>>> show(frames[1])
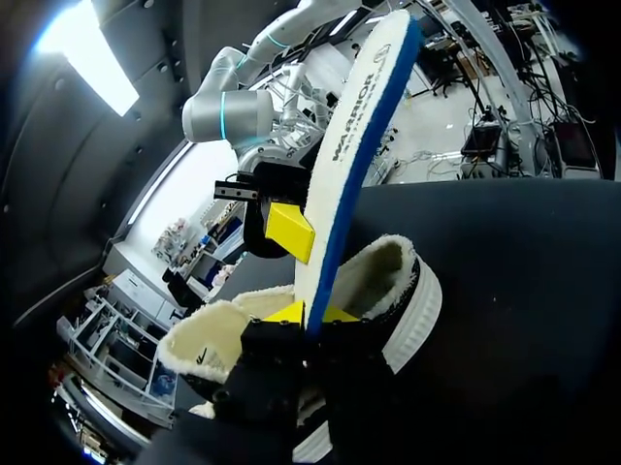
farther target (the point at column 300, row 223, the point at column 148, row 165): The point at column 148, row 165.
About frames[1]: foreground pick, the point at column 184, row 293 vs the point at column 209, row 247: The point at column 184, row 293.
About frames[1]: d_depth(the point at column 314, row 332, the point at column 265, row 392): 3 cm.
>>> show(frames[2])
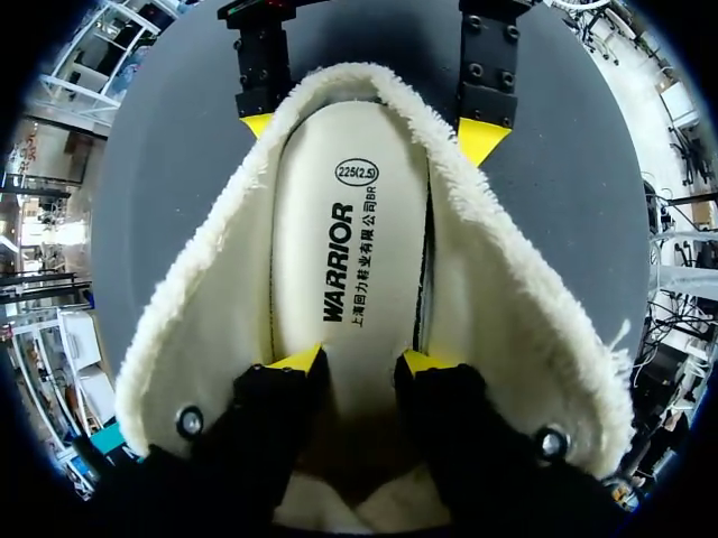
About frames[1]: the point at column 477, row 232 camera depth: 13 cm.
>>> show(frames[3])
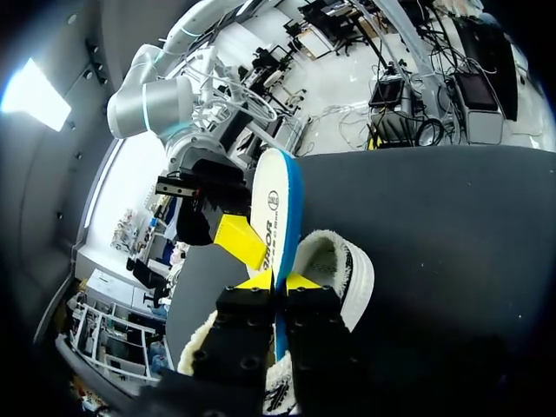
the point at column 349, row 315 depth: 10 cm.
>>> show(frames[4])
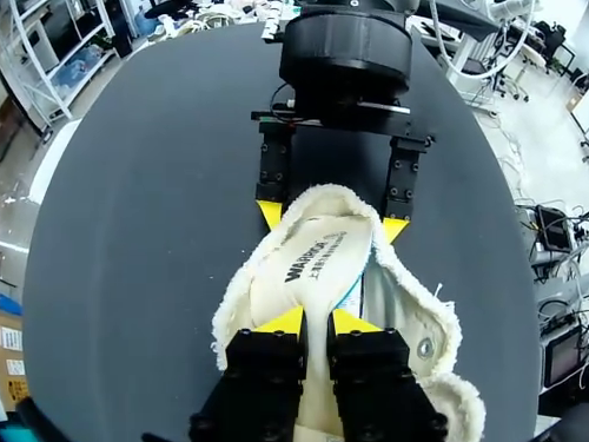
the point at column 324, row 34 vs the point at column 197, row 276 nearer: The point at column 324, row 34.
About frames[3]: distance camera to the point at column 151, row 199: 363 cm.
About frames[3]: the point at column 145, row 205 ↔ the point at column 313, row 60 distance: 513 cm.
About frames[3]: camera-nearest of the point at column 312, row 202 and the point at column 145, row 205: The point at column 312, row 202.
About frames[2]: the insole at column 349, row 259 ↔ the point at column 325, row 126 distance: 6 cm.
